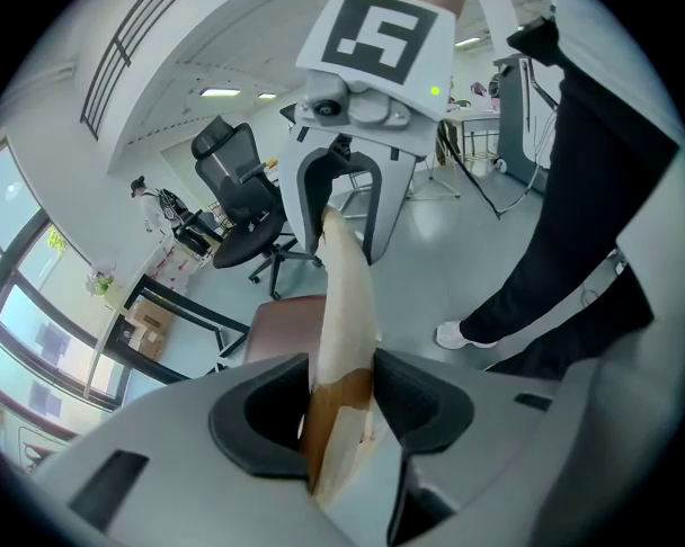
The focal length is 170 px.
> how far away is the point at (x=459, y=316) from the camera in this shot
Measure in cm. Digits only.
64.5
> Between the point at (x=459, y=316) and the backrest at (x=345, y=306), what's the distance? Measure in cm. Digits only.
76.5
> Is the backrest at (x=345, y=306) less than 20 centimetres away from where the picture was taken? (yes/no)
Yes
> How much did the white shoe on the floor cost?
Can't tell from the photo.
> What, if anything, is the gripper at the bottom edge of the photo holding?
It is holding a long, curved object that is pale on top and brown lower down.
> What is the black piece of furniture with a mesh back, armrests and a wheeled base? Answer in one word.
Chair
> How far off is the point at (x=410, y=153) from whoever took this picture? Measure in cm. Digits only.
10.1
